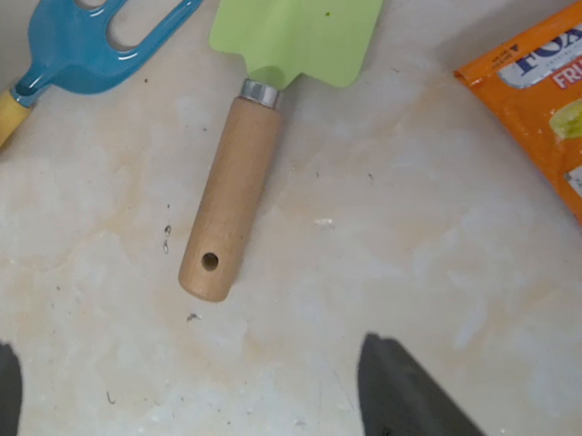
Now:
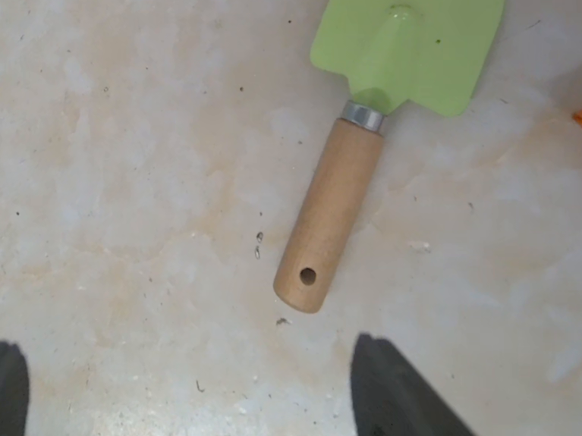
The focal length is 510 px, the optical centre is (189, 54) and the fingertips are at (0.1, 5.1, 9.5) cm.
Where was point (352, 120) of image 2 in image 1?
[249, 97]
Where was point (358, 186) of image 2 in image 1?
[257, 164]
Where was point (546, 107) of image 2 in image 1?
[434, 72]
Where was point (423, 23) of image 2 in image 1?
out of view
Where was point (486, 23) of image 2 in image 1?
out of view
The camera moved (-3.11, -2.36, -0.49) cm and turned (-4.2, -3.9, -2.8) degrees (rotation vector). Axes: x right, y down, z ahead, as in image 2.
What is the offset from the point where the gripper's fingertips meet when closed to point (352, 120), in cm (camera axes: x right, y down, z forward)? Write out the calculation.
Match in image 1: (249, 97)
Lens distortion: small
Without the rotation = (249, 97) rotated by (4.2, 3.9, 2.8) degrees = (283, 64)
Parallax in x = 283 − 352 = -69 px
Pixels from centre = 283 − 189 = 94 px
Depth = (focal length × move right − pixels from centre × move ahead) ÷ parallax = (510 × (-3.11) − 94 × (-0.49)) ÷ (-69) = (-1586.1 − (-46.06)) ÷ (-69) = -1540.04 ÷ (-69) = 22.3 cm
Right of the camera ≈ 7.2 cm
Down from the camera ≈ 2.7 cm
Offset = (right, down, depth) − fingertips = (7.2, 2.7, 22.3) − (0.1, 5.1, 9.5) = (7.1, -2.4, 12.8) cm
Is that point where the fingertips would close? no
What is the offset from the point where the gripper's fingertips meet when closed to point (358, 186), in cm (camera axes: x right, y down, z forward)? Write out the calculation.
Match in image 1: (257, 164)
Lens distortion: small
Without the rotation = (257, 164) rotated by (4.2, 3.9, 2.8) degrees = (287, 130)
Parallax in x = 287 − 358 = -71 px
Pixels from centre = 287 − 189 = 98 px
Depth = (focal length × move right − pixels from centre × move ahead) ÷ parallax = (510 × (-3.11) − 98 × (-0.49)) ÷ (-71) = (-1586.1 − (-48.02)) ÷ (-71) = -1538.08 ÷ (-71) = 21.7 cm
Right of the camera ≈ 7.2 cm
Down from the camera ≈ 5.2 cm
Offset = (right, down, depth) − fingertips = (7.2, 5.2, 21.7) − (0.1, 5.1, 9.5) = (7.1, 0.1, 12.2) cm
Is that point where the fingertips would close? no
